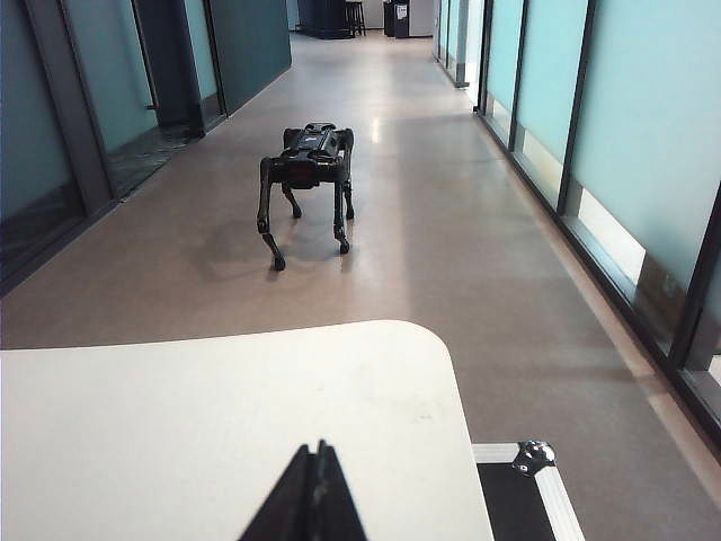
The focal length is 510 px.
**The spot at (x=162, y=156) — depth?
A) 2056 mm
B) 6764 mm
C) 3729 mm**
C

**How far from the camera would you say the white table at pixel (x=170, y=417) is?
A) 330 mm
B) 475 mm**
A

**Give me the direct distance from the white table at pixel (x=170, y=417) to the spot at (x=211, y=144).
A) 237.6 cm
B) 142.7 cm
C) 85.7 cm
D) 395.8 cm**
D

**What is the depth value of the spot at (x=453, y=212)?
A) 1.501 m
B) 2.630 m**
B

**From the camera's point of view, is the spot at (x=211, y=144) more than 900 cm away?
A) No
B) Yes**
A

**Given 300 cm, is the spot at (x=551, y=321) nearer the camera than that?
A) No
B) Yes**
B

